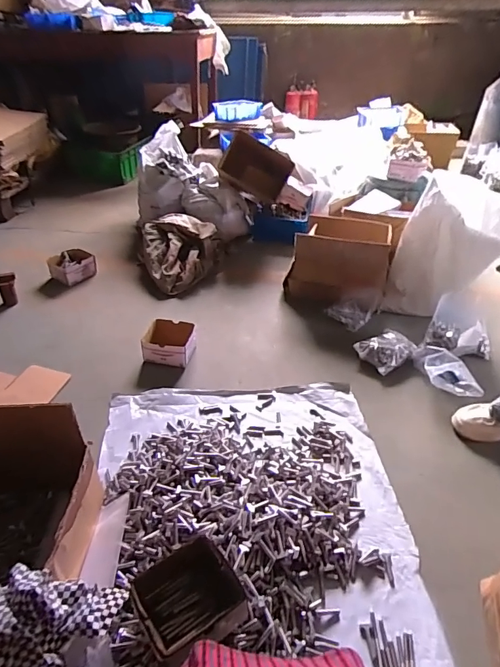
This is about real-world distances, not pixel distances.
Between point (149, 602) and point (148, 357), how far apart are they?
0.817 meters

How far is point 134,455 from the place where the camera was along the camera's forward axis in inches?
43.02

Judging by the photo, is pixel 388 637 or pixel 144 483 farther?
pixel 144 483

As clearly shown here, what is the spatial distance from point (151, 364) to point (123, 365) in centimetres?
21.7

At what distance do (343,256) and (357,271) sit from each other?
0.278 feet

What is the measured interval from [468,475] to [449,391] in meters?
0.311

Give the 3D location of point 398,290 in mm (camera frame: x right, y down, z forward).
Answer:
(581, -170, 1779)

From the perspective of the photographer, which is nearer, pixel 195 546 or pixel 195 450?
pixel 195 546

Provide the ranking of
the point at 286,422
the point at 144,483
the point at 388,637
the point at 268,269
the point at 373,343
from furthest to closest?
the point at 268,269 → the point at 373,343 → the point at 286,422 → the point at 144,483 → the point at 388,637

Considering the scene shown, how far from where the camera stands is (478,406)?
4.180 ft

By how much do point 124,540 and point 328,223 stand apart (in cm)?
153.5

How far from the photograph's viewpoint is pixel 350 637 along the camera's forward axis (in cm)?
79.5

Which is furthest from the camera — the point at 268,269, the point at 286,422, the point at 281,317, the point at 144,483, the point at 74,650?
the point at 268,269

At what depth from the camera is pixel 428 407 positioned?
4.381ft

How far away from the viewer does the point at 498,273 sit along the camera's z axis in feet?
6.853

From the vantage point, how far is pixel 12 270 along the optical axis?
5.826 ft

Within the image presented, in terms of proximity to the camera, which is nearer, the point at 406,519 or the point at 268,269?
the point at 406,519

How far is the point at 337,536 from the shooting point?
0.934 m

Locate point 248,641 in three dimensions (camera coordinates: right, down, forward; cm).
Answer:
(-0.5, 51.4, 71.6)

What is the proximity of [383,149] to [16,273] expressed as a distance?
208.3 cm

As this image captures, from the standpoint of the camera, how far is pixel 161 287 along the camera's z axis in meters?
1.863

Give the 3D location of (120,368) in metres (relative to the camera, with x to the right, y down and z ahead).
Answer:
(-0.489, 0.128, 1.566)

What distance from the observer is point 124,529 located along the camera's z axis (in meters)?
0.859
